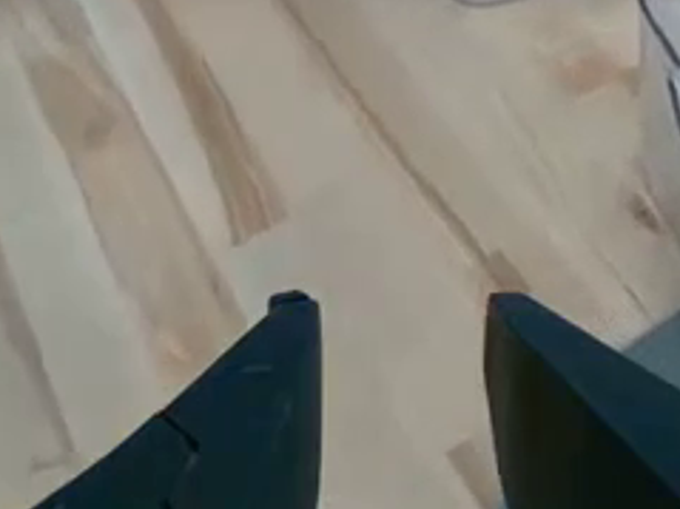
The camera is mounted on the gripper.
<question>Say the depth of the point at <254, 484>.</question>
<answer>6.4 cm</answer>
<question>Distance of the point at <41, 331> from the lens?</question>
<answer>42.1 cm</answer>
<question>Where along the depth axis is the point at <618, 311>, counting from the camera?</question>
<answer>38.5 cm</answer>
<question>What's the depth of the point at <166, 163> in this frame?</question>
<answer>45.6 cm</answer>
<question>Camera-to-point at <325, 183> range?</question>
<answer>43.6 cm</answer>
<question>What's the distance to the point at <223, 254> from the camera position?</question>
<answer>42.7 cm</answer>
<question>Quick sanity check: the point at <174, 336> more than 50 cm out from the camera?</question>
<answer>No</answer>
